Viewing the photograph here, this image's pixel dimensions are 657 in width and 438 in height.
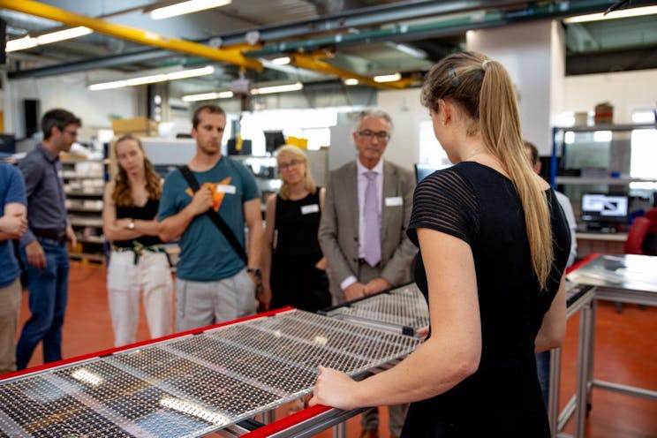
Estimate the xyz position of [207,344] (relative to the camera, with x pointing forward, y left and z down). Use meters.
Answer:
(1.43, 0.33, 0.34)

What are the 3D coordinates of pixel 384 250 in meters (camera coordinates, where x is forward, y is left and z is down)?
(2.53, -0.27, 0.15)

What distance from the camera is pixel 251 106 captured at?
318 inches

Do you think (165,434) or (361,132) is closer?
(165,434)

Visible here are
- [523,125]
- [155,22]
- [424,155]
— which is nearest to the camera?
[523,125]

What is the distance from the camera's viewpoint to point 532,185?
3.25 ft

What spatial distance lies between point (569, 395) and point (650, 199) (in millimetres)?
4513

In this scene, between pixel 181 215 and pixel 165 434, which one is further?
pixel 181 215

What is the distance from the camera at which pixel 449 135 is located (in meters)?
1.03

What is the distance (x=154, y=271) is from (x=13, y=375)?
1910 mm

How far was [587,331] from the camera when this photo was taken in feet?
8.97

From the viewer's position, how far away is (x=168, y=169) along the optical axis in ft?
22.5

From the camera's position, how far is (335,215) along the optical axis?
262cm

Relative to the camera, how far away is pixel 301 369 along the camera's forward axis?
4.02ft

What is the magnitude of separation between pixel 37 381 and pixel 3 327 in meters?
1.51

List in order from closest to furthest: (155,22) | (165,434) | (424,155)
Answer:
(165,434) < (155,22) < (424,155)

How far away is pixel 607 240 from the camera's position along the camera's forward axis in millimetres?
6449

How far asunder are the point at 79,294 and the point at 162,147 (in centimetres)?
212

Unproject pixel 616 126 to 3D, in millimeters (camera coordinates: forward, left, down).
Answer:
(5844, -3235, -1035)

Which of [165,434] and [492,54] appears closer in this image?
[165,434]

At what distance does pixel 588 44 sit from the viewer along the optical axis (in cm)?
920

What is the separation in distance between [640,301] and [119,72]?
41.7ft

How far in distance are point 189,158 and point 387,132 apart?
5193 mm
